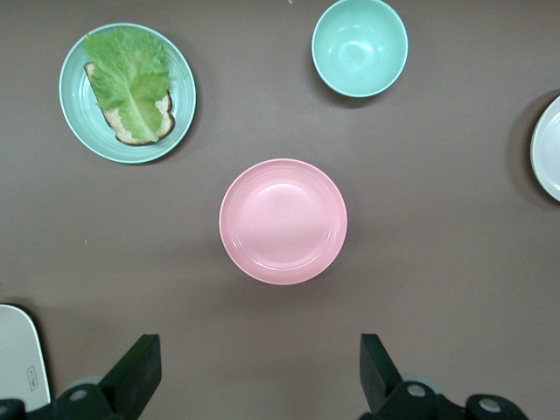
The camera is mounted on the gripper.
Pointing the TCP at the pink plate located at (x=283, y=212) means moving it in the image up.
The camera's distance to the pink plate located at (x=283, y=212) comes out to 21.5 in.
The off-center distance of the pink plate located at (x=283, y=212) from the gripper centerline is 0.4 in to the right.
